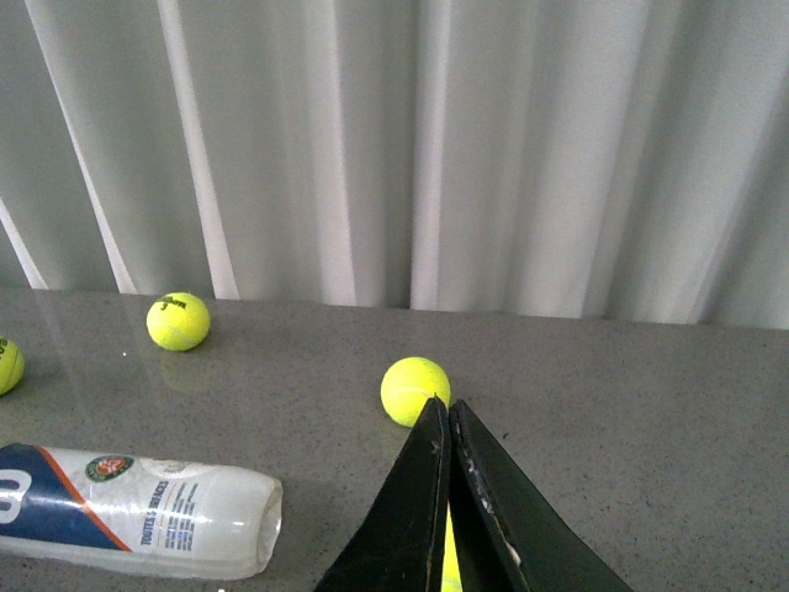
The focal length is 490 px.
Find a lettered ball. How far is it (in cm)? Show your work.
Pixel: (178, 320)
Opposite edges: (178, 292), (178, 352)
Size in the image = 352 - 292 = 60 px
Real size ≈ 7.0 cm
Distance from the camera = focal length × real size / size in the image = 490 × 7.0 / 60 = 57.2 cm
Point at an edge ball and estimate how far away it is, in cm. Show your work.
Pixel: (6, 368)
Opposite edges: (12, 342), (12, 389)
Size in the image = 389 - 342 = 47 px
Real size ≈ 5.0 cm
Distance from the camera = focal length × real size / size in the image = 490 × 5.0 / 47 = 52.1 cm
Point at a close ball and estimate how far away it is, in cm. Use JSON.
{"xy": [416, 390], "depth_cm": 45.4}
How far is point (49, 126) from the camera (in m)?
0.614
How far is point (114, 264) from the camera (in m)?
0.691
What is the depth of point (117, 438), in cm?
47.2
